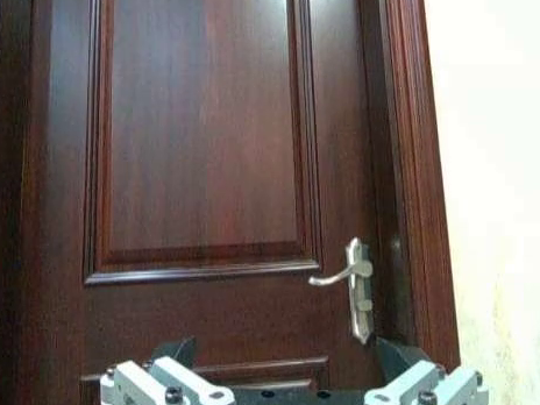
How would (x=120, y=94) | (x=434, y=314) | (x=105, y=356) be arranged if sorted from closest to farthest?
(x=434, y=314), (x=105, y=356), (x=120, y=94)

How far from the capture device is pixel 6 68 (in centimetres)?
65.1

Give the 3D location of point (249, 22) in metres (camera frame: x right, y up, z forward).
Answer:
(-0.042, 0.273, 0.776)

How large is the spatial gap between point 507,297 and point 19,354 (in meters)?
0.81

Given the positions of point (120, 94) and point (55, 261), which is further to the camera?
point (120, 94)

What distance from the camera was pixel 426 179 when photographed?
24.66 inches

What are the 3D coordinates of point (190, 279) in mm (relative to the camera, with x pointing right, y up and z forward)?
(-143, -104, 672)

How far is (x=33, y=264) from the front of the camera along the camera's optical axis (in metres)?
0.66

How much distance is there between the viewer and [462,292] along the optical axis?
604 millimetres

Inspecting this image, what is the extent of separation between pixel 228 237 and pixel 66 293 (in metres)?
0.29

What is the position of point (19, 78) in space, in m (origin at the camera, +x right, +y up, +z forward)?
(-0.455, 0.168, 0.685)

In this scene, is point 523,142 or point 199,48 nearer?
point 523,142

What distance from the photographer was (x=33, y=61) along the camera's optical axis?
2.365 ft

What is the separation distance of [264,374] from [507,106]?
0.53m

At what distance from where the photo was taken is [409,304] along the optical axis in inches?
23.61

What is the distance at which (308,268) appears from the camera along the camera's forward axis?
0.69m

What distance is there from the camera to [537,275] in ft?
1.95

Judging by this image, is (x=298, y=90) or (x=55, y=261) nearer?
(x=55, y=261)

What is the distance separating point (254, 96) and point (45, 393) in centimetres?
54.3

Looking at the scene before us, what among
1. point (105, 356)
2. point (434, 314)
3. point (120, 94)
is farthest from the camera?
point (120, 94)

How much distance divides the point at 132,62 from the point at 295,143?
0.34 metres

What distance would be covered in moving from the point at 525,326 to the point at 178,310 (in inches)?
22.38

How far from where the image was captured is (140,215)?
68.6 centimetres
